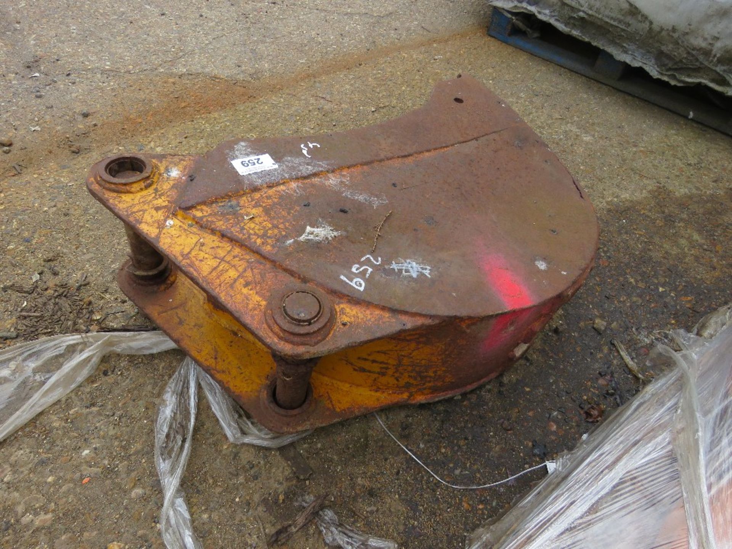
the white lot sticker length estimate: 7 centimetres
